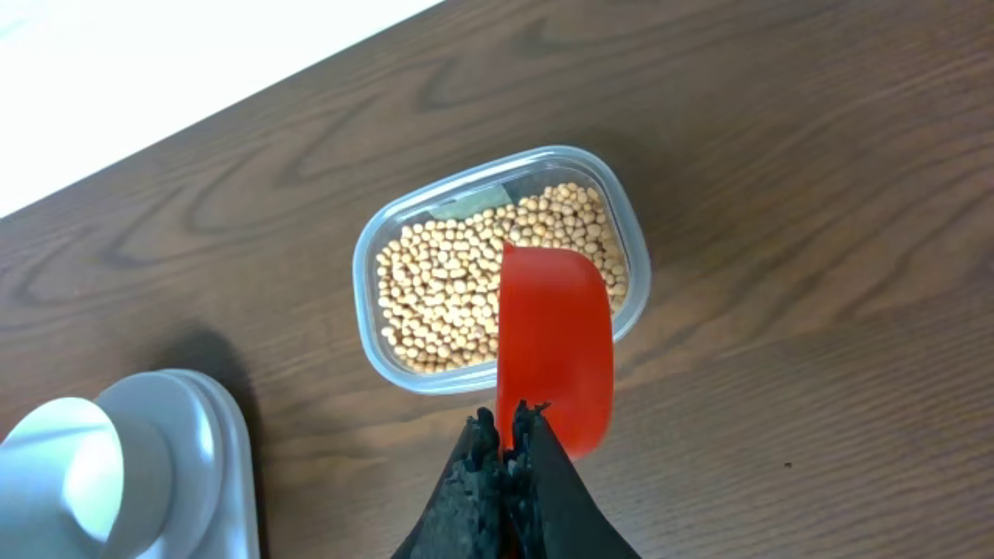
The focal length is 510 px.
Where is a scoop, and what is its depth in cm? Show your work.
Position in the image: (556, 343)
Edge pixels: (499, 350), (613, 354)
Size in pixels = sqrt((613 - 499)^2 + (354 - 350)^2) = 114 px
Real size: about 2.7 cm
Distance from the camera = focal length * real size / size in pixels = 510 * 2.7 / 114 = 12.1 cm
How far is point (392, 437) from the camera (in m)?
0.34
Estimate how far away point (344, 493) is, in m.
0.34
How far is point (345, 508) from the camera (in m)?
0.33
